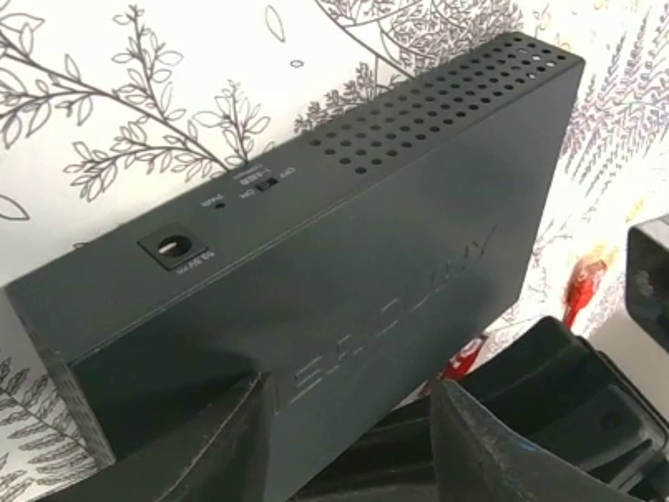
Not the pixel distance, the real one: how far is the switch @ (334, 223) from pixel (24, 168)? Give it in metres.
0.060 m

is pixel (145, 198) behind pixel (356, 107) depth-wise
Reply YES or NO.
NO

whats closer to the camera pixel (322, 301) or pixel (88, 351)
pixel (88, 351)

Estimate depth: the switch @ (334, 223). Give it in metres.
0.141 m

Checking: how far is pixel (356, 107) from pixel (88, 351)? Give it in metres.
0.090 m

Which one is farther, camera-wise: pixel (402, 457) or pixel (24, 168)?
pixel (402, 457)

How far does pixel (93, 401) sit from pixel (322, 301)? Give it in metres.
0.057 m

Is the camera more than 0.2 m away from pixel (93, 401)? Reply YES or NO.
NO

